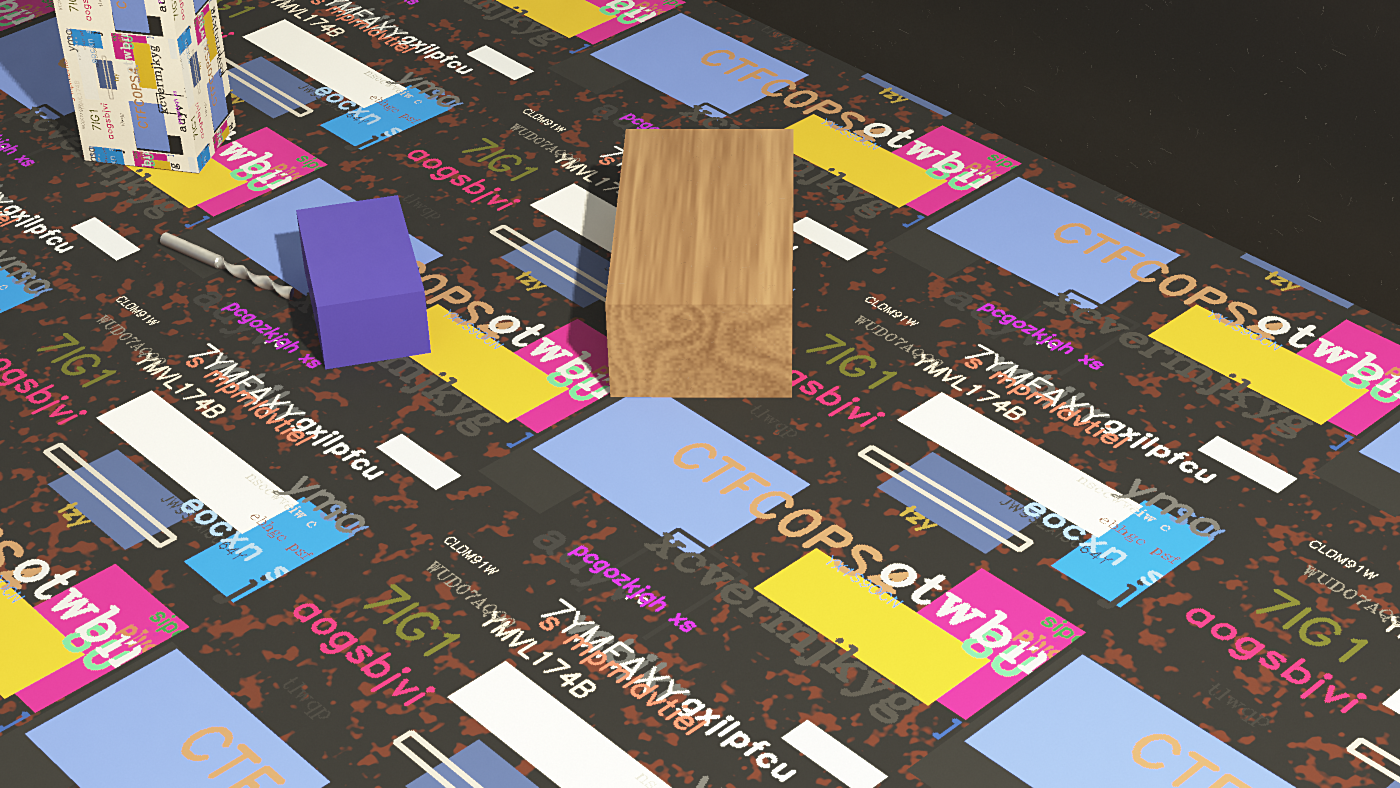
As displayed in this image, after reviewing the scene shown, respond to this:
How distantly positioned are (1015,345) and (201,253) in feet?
0.958

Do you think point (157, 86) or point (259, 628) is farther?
point (157, 86)

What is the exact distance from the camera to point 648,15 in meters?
1.034

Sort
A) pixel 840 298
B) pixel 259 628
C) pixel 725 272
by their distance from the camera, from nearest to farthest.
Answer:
pixel 259 628 < pixel 725 272 < pixel 840 298

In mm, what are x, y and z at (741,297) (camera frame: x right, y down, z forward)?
(13, -31, 797)

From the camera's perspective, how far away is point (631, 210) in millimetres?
841

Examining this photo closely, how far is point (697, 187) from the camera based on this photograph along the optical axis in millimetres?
852

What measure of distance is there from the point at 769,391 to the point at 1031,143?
26.4 cm

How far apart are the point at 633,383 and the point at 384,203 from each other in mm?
123

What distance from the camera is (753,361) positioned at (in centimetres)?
80.7

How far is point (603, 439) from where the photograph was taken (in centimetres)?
79.9

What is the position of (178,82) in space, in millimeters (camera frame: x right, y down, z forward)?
(-193, -115, 915)

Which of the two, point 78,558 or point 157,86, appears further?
point 157,86

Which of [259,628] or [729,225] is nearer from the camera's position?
[259,628]

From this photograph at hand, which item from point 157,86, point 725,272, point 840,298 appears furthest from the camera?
point 157,86

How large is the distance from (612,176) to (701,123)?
0.051 m

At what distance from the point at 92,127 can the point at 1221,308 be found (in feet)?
1.395

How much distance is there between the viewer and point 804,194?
0.917 metres

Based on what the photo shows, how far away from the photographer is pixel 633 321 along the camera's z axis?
2.623 feet

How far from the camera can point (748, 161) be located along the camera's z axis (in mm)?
865

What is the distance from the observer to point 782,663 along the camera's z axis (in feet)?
2.336

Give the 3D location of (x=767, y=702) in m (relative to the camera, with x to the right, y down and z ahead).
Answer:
(0.019, 0.087, 0.699)

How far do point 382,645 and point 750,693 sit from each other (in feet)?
0.359
